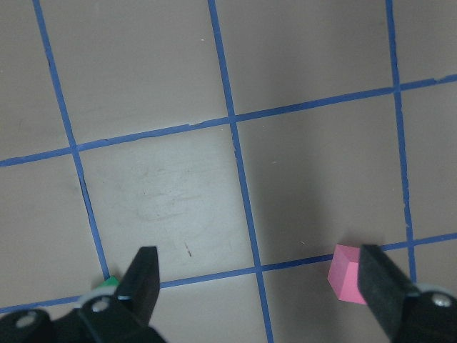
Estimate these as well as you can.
What planar nudge makes the fingers point straight at the pink cube, in m?
Answer: right: 0.134 meters; down: 0.163 meters
Please estimate how far the pink cube lies ahead of the gripper tips along its pointing axis. (Unit: m)
Answer: 0.278 meters
